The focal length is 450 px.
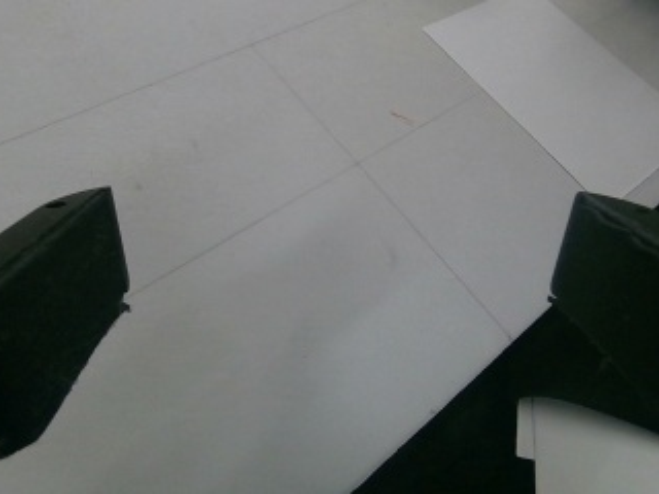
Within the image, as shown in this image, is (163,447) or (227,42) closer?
(163,447)

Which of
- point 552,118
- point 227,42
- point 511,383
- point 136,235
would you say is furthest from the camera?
point 552,118

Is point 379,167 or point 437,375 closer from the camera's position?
point 437,375

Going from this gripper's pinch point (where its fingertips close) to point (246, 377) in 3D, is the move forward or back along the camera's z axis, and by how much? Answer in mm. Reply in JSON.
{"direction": "forward", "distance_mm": 59}

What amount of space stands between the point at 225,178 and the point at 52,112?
86 millimetres

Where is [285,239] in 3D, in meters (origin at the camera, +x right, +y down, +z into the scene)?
(-0.020, -0.003, 0.195)

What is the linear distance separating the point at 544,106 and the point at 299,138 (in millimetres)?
150

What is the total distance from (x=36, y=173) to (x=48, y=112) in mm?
34

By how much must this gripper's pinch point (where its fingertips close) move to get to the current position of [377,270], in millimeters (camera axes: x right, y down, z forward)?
(21, 15, 90)

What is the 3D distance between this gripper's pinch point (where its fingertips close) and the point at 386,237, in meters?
0.102

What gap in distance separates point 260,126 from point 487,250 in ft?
0.408

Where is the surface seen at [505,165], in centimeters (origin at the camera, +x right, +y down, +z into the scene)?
(9.2, -4.3, 24.0)

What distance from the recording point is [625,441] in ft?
0.703

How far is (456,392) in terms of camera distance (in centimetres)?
18.2

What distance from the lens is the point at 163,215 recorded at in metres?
0.189

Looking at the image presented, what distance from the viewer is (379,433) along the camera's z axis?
168 mm

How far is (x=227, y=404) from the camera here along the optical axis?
0.162 meters

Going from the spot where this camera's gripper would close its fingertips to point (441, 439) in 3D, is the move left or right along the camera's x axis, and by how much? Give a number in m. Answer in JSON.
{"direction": "right", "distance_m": 0.043}

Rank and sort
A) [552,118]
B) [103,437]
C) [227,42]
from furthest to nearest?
1. [552,118]
2. [227,42]
3. [103,437]

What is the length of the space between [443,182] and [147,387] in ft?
0.537

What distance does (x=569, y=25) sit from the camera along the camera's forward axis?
0.997 ft

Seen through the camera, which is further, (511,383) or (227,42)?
(227,42)

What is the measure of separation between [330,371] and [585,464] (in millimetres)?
130

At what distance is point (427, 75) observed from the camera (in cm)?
25.8

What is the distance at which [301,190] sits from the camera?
0.208 meters

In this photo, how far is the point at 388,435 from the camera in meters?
0.169

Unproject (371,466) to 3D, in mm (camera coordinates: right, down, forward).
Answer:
(15, 80, 163)
